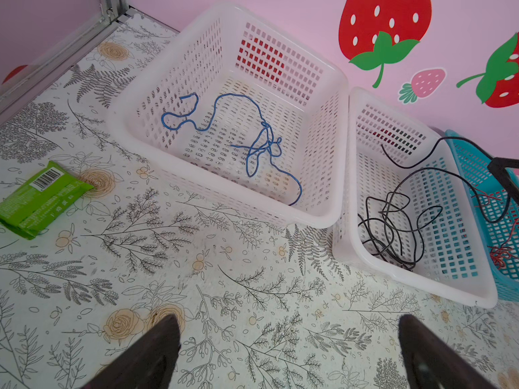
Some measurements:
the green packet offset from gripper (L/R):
Left: 10.1 in.
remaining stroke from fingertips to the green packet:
6.3 in.
